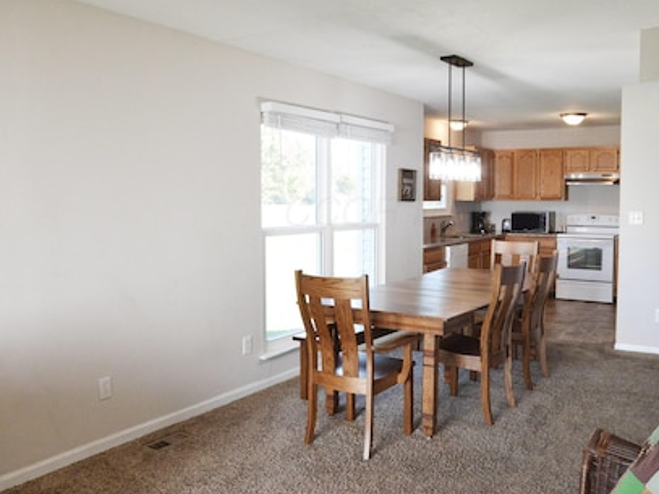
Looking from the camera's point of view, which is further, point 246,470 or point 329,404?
point 329,404

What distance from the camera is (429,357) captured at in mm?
3229

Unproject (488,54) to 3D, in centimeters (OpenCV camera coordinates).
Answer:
(108, -131, 384)

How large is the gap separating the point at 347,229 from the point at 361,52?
65.4 inches

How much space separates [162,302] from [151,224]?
466 mm

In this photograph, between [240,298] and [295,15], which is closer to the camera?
[295,15]

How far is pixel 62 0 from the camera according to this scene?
3.00 m

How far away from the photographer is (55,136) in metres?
3.03

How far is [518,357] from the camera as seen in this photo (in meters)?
4.88

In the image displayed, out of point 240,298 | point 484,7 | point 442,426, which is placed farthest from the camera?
point 240,298

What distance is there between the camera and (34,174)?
297 cm

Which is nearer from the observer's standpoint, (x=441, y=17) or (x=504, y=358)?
(x=441, y=17)

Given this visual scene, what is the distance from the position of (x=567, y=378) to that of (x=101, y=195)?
3362mm

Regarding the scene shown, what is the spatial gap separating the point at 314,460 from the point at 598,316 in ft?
15.0

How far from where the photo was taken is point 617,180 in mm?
7411

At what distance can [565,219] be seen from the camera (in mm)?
8149

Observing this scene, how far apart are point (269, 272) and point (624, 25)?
9.36 feet

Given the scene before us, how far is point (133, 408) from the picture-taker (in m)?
3.49

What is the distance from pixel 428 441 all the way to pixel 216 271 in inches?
66.9

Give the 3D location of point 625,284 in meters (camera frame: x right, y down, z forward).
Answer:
(2.57, 0.33, 4.90)

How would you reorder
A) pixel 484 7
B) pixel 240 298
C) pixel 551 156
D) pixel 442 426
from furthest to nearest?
pixel 551 156 > pixel 240 298 > pixel 442 426 > pixel 484 7

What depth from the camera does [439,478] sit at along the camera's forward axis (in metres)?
2.84

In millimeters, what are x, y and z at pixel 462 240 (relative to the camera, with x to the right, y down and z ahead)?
(1640, -82, 7117)
